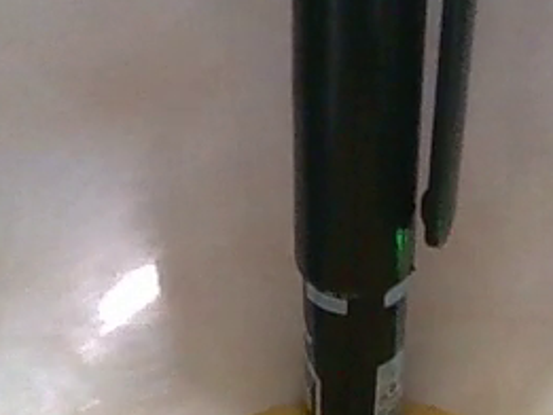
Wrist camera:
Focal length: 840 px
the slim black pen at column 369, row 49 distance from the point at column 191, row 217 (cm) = 3.0
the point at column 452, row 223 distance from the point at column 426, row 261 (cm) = 0.9
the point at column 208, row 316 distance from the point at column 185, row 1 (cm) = 3.5
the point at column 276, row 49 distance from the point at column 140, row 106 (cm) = 1.4
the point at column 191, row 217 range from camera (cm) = 8.2
